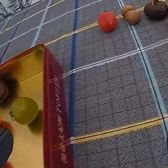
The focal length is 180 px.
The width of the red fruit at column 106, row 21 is 3 centimeters.
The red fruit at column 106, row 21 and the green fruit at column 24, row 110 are 19 centimeters apart.
